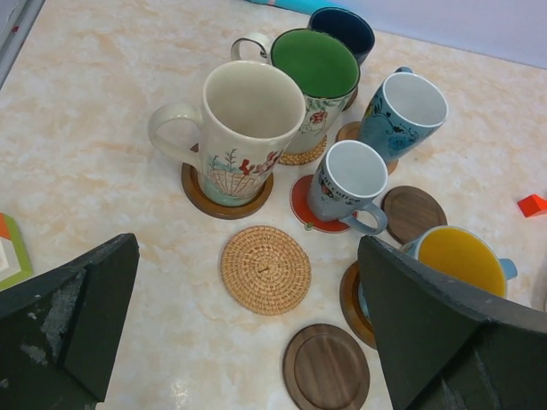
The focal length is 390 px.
Measured from the gripper's fingertips, the closer of the round rattan coaster at pixel (x=265, y=271) and the tan wooden coaster at pixel (x=297, y=159) is the round rattan coaster.
Vertical direction in the photo, the dark walnut disc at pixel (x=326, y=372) to the round rattan coaster at pixel (x=265, y=271): up.
The red coaster at pixel (x=334, y=226) is the target; the vertical direction the dark walnut disc needs to travel in the image is up.
Horizontally, the gripper falls on this side of the red coaster at pixel (x=334, y=226) in the photo: left
The dark walnut disc is, relative to the gripper in this image, on the right.
